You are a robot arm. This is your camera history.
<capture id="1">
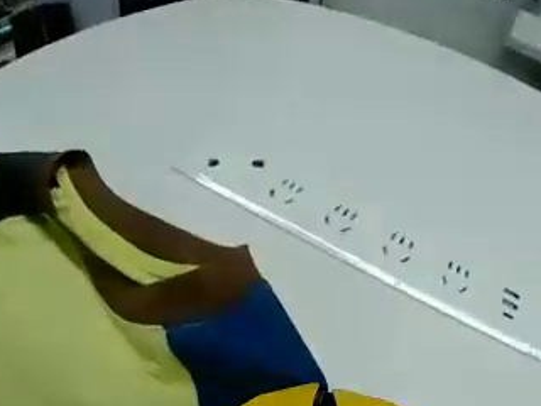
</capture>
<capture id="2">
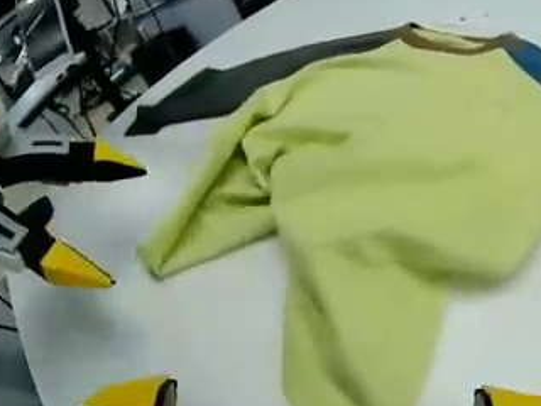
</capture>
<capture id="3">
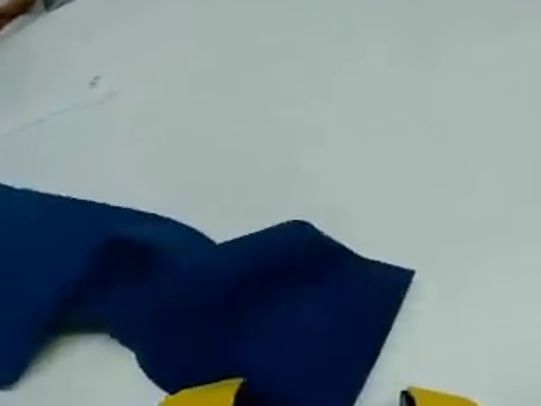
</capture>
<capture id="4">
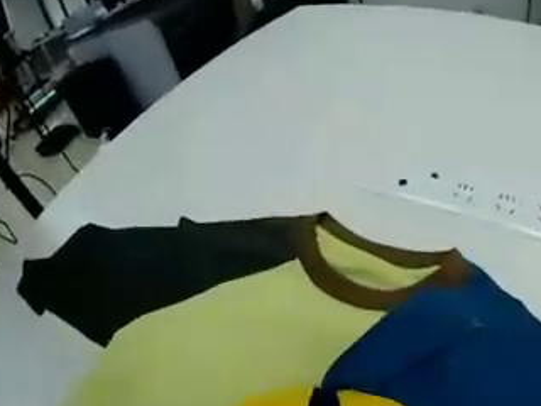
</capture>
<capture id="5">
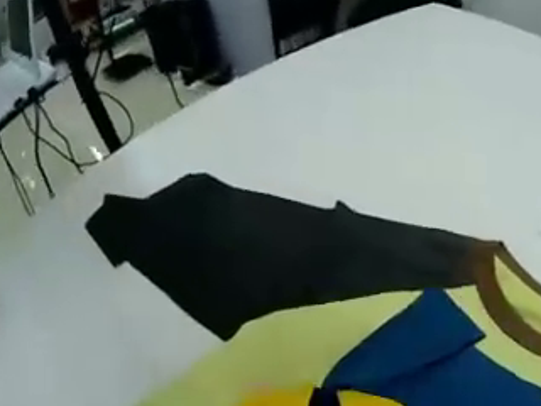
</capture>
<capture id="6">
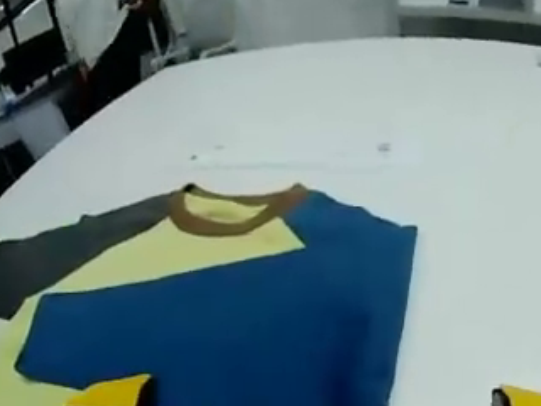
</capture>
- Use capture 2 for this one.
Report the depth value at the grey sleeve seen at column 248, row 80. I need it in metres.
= 0.422
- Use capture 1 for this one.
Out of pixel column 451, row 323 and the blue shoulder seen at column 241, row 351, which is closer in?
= blue shoulder seen at column 241, row 351
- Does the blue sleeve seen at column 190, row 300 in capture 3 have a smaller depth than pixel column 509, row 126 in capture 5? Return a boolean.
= true
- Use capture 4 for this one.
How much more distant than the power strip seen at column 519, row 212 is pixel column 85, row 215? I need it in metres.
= 0.178
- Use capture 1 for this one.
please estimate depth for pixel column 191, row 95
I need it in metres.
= 0.346
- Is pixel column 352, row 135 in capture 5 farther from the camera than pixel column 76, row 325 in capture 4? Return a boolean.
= true
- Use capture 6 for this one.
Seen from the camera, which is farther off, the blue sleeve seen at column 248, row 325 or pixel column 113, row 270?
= pixel column 113, row 270
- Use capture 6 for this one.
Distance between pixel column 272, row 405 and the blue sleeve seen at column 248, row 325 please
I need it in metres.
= 0.058
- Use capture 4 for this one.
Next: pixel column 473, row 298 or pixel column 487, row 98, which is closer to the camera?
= pixel column 473, row 298
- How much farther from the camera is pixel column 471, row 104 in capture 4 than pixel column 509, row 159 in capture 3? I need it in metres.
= 0.217
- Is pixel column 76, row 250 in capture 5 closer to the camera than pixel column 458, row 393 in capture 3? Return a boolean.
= false
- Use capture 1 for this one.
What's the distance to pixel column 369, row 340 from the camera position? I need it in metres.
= 0.168
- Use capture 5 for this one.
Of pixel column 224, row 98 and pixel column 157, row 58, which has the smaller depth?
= pixel column 224, row 98
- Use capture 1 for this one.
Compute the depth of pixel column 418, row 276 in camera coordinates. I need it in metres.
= 0.200
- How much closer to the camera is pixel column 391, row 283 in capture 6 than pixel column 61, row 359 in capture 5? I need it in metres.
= 0.040
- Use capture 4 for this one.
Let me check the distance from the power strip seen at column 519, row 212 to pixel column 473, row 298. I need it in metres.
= 0.108
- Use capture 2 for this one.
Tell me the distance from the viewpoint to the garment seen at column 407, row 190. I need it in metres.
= 0.206
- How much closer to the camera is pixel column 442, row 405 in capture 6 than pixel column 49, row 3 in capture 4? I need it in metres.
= 4.305
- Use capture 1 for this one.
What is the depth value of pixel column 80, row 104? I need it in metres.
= 0.330
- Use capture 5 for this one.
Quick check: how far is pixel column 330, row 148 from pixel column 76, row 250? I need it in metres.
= 0.293
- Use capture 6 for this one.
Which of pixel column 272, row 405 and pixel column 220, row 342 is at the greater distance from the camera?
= pixel column 220, row 342
